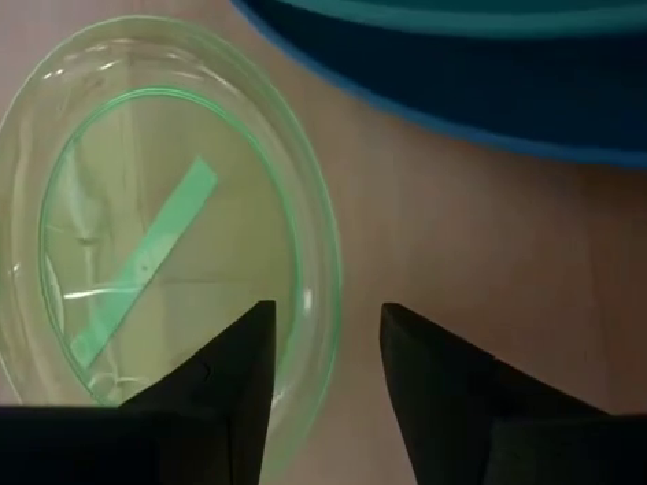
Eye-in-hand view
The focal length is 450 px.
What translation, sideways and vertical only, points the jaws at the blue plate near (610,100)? right 0.052 m, then up 0.054 m
